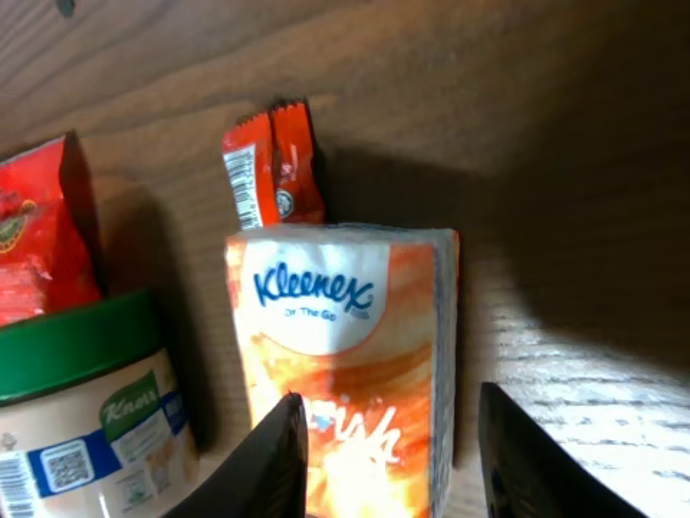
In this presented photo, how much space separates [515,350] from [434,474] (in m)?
0.035

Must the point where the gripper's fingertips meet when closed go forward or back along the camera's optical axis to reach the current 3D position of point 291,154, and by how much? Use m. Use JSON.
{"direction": "forward", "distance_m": 0.040}

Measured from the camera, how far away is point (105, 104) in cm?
20.0

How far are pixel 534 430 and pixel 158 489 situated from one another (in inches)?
6.08

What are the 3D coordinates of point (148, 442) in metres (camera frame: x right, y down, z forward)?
(-0.071, 0.067, 0.175)

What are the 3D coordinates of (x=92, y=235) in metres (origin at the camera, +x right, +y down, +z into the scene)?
(-0.119, -0.011, 0.231)

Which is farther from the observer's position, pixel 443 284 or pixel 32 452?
pixel 32 452

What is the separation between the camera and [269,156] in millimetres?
135

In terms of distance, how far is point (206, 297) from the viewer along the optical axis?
187 mm

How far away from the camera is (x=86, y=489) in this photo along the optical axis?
0.535 ft

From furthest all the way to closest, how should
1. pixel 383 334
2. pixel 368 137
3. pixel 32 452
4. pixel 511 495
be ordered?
pixel 32 452 → pixel 368 137 → pixel 383 334 → pixel 511 495

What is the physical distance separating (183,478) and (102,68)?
0.167 meters

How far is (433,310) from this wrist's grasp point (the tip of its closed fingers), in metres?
0.027

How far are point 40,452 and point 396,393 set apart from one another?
0.428 feet

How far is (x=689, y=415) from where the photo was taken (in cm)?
9.2

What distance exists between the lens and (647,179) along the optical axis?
8.8 centimetres

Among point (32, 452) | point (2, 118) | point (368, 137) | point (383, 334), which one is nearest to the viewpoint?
point (383, 334)

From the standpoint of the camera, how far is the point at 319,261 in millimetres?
99

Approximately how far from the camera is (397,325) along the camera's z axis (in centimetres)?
9.8

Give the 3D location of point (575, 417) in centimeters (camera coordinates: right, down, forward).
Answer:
(5.5, 3.8, 10.7)

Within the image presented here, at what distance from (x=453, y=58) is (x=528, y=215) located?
40mm

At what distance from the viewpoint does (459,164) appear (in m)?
0.111

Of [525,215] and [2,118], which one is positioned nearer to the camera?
[525,215]

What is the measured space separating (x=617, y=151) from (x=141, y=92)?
167 mm

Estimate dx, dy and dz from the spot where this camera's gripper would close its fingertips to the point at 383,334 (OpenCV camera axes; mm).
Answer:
(1, -19, 3)

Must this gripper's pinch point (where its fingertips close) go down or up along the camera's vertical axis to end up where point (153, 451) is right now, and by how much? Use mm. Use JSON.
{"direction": "down", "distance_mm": 36}

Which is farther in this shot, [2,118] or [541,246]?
[2,118]
